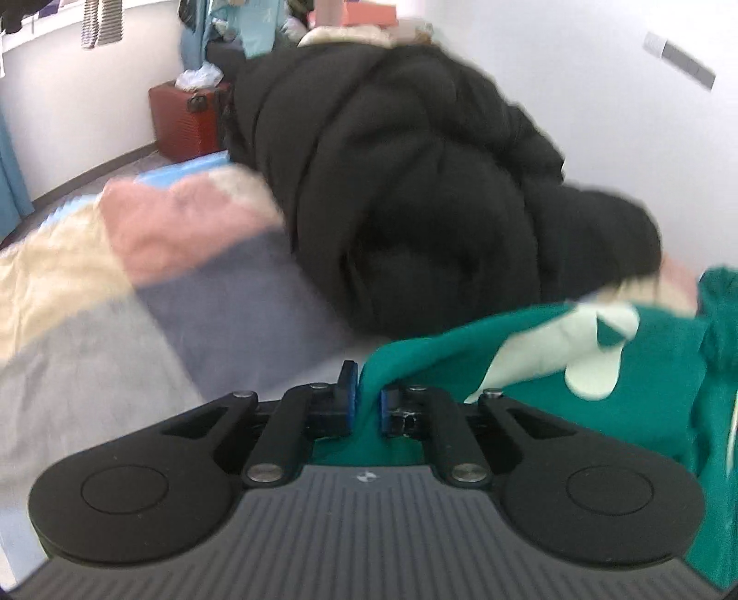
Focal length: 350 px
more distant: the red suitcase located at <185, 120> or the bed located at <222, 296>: The red suitcase
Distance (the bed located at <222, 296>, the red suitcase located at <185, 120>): 144.6 centimetres
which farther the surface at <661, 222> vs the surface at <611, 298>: The surface at <661, 222>
